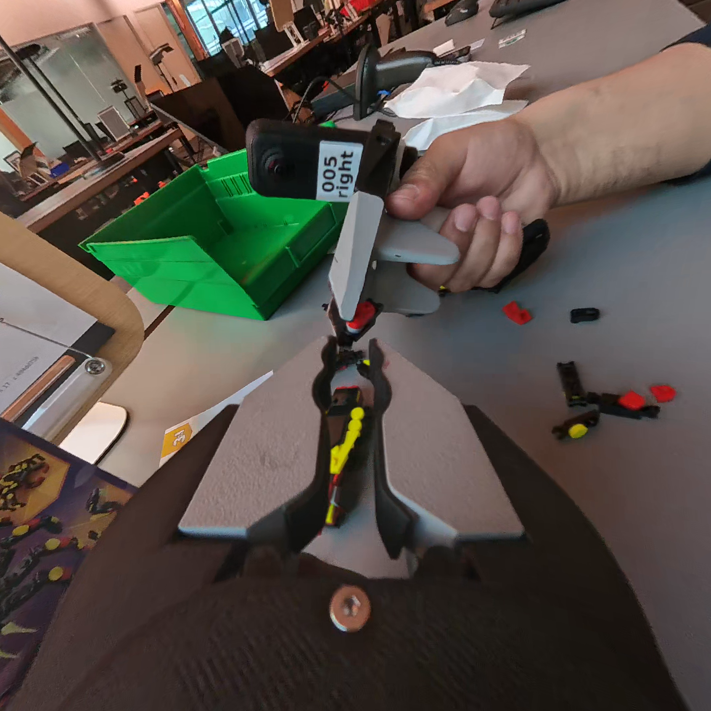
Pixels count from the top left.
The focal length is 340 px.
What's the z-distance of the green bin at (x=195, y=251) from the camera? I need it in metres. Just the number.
0.287
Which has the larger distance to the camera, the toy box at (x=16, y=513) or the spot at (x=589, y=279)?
spot at (x=589, y=279)
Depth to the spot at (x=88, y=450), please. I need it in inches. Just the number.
11.7
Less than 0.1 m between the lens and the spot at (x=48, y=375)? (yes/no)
No.
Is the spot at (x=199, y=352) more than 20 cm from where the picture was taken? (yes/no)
Yes.
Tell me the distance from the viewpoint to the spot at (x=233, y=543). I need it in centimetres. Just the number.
6.1
